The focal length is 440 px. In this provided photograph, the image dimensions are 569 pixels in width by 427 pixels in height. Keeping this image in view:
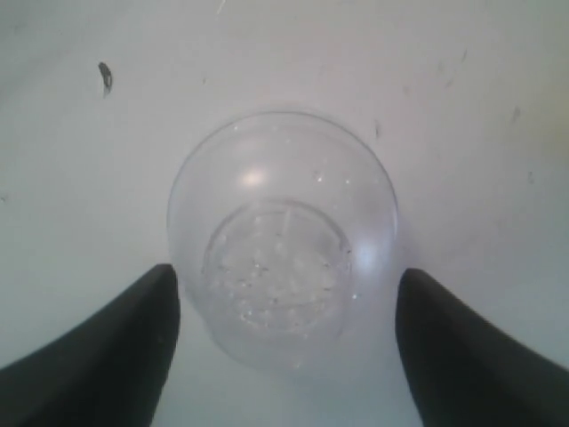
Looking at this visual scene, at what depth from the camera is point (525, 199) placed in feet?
0.577

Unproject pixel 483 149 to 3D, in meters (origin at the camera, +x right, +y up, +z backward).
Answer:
(0.078, 0.018, -0.172)

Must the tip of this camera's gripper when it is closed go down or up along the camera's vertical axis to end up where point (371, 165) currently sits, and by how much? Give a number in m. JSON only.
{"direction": "up", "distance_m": 0.045}

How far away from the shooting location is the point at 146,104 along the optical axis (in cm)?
17.3

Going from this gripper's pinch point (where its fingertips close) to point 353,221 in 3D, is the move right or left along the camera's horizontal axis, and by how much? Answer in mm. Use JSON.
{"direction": "right", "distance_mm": 27}

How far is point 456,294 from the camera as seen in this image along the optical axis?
0.609 ft

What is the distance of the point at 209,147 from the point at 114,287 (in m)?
0.075

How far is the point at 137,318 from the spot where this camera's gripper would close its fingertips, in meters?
0.045

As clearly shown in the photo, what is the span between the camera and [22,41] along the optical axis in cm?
16.9

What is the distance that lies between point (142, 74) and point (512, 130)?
14.4 cm

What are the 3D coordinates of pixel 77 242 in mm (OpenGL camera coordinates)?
(-87, -20, -186)

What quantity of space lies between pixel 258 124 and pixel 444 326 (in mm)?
109

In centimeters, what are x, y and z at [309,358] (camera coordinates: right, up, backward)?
(1.2, -7.3, -19.5)

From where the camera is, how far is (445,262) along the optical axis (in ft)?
0.600

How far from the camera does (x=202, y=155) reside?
17.6cm

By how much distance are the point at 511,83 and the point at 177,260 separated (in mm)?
150

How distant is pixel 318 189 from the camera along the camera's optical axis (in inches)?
6.95

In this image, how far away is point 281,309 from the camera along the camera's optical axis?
18.8 cm

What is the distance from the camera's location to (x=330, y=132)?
0.173 m

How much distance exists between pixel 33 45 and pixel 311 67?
4.21 inches

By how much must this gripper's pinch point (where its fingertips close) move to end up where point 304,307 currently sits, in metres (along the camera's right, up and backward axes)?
(0.008, -0.015, -0.067)

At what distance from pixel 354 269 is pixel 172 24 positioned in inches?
4.76
